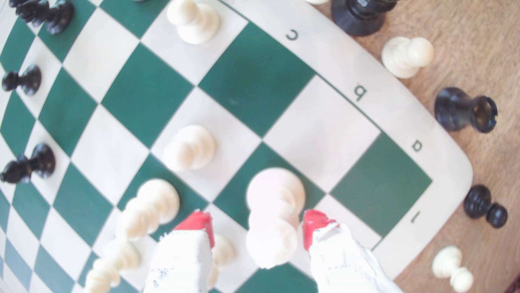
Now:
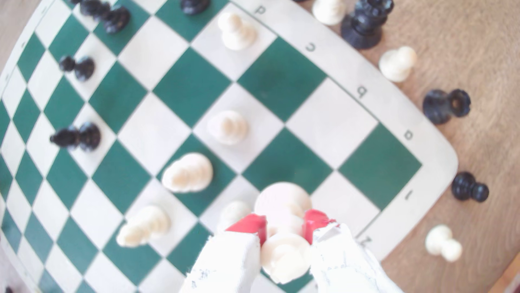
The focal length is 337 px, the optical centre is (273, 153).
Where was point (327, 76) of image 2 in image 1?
[316, 74]
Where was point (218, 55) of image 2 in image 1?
[175, 53]
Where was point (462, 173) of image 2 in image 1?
[476, 186]
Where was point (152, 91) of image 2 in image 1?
[101, 103]
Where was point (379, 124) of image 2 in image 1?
[382, 133]
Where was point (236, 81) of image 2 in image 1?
[198, 85]
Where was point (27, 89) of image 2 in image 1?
out of view
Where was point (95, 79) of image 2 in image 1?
[43, 92]
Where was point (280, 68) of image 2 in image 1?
[254, 66]
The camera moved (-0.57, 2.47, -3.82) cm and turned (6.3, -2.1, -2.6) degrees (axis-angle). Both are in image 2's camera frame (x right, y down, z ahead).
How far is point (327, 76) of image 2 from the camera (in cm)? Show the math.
In image 1: (316, 74)
Lens distortion: small
Corrected for the turn = (316, 74) rotated by (-6.3, 2.1, 2.6) degrees = (330, 114)
Parallax in y = 114 - 76 = 38 px
Pixels from centre = 114 - 153 = -39 px
Depth = (focal length × move down - pixels from centre × move ahead) / parallax = (337 × 2.47 - (-39) × (-3.82)) / 38 = (832.39 - 148.98) / 38 = 683.41 / 38 = 18.0 cm
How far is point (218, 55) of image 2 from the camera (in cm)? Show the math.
In image 1: (175, 53)
Lens distortion: too large to triangulate
Estimated depth ≈ 18.1 cm
